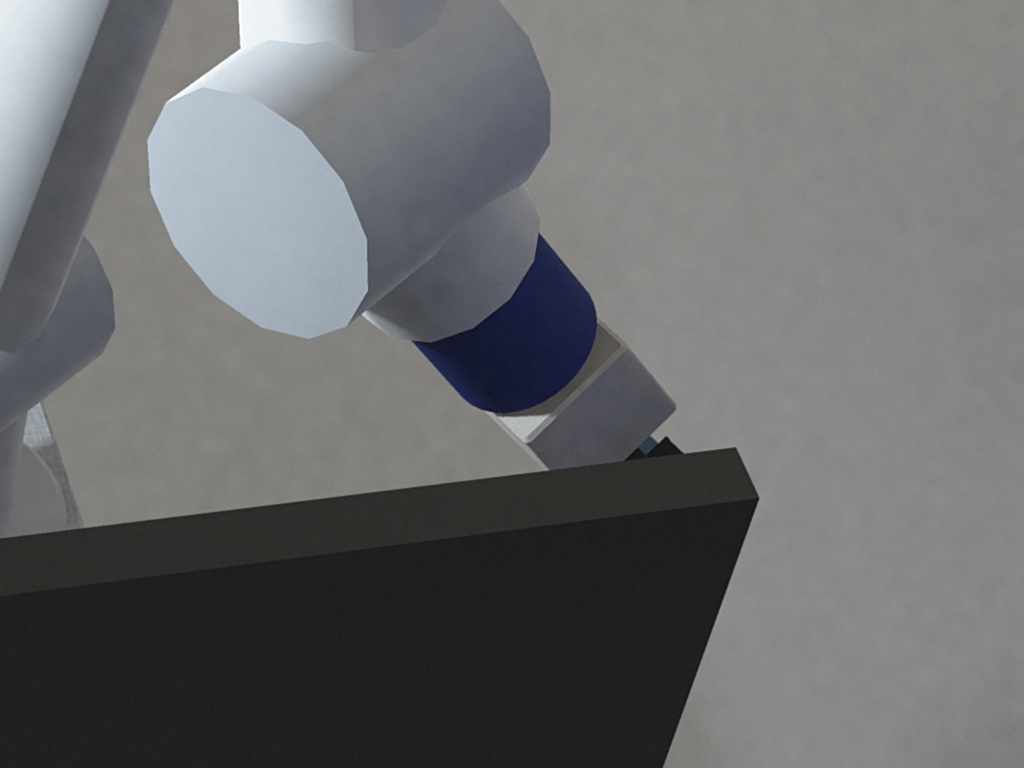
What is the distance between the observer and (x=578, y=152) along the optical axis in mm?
3334

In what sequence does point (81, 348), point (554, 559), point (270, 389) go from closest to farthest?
point (554, 559) → point (81, 348) → point (270, 389)

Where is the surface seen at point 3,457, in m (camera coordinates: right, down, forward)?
(-0.219, 0.032, 1.808)

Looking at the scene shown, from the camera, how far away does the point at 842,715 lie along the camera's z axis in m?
2.989

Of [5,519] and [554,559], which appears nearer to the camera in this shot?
[554,559]

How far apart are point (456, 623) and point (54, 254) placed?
1.700 ft

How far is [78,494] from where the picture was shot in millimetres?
2991

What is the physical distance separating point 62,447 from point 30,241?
4.418 ft

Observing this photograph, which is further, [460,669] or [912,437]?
[912,437]

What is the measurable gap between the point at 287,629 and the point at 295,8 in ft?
0.794

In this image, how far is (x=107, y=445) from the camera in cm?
302.8

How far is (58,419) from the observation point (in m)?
3.036

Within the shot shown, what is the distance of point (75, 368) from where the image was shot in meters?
1.795

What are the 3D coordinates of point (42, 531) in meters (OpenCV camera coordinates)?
(-0.209, 0.066, 1.864)

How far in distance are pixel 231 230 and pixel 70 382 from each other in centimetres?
171.6

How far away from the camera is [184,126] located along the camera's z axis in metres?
1.350

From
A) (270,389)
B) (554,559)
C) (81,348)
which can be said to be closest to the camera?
(554,559)

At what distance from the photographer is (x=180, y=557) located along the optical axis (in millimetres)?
1167

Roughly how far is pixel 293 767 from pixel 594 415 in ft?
0.848

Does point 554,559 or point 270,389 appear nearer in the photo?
point 554,559

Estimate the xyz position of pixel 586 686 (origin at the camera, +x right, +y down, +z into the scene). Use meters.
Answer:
(0.023, 0.092, 1.270)

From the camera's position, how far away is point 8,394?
5.744 feet

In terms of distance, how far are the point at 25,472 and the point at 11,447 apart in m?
0.077
